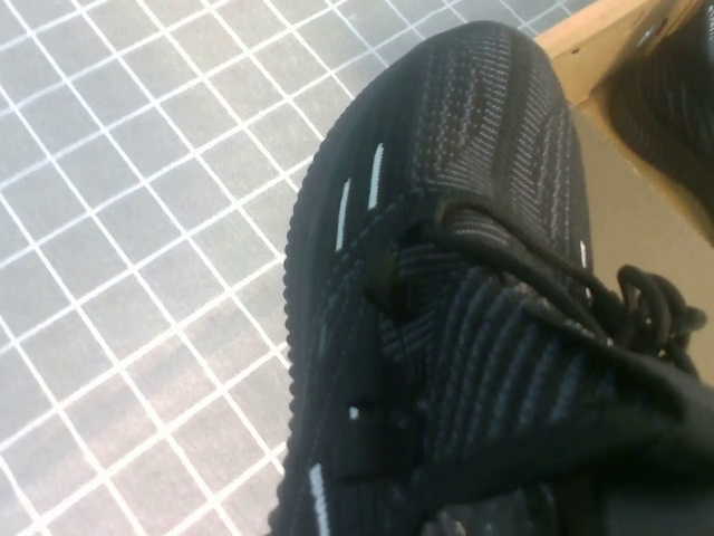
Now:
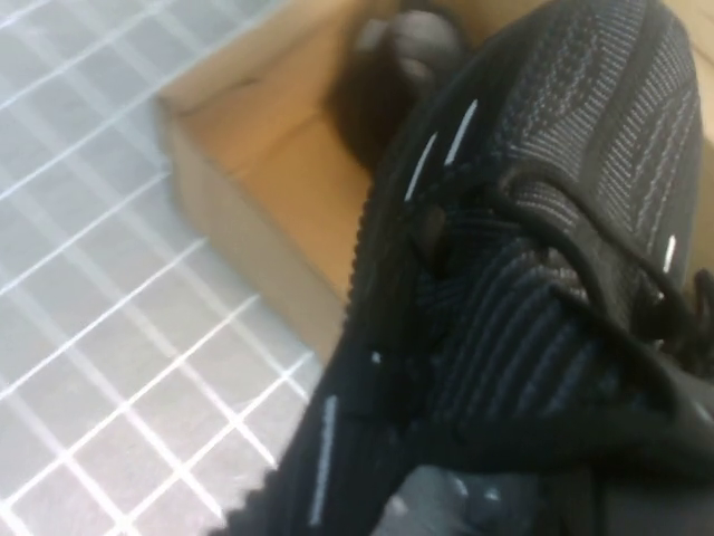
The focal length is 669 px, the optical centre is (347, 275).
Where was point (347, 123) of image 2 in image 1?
[609, 109]
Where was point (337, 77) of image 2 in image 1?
[611, 64]
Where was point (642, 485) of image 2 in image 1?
on the gripper
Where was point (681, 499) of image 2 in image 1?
on the gripper
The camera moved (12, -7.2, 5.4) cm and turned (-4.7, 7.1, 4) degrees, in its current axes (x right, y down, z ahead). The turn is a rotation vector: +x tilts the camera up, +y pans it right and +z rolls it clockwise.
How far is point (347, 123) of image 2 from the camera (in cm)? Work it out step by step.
Match in image 1: (609, 109)
Lens distortion: small
Corrected for the turn = (609, 109) rotated by (4.7, -7.1, -4) degrees = (509, 42)
Parallax in x = 509 - 347 = 162 px
Pixels from centre = 509 - 347 = 162 px
Depth = (focal length * move right - pixels from centre * move ahead) / parallax = (669 * 12 - 162 * 5.4) / 162 = (8028 - 874.8) / 162 = 7153.2 / 162 = 44.2 cm
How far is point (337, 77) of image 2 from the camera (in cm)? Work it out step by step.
Match in image 1: (611, 64)
Lens distortion: small
Corrected for the turn = (611, 64) rotated by (4.7, -7.1, -4) degrees = (509, -4)
Parallax in x = 509 - 337 = 172 px
Pixels from centre = 509 - 347 = 162 px
Depth = (focal length * move right - pixels from centre * move ahead) / parallax = (669 * 12 - 162 * 5.4) / 172 = (8028 - 874.8) / 172 = 7153.2 / 172 = 41.6 cm
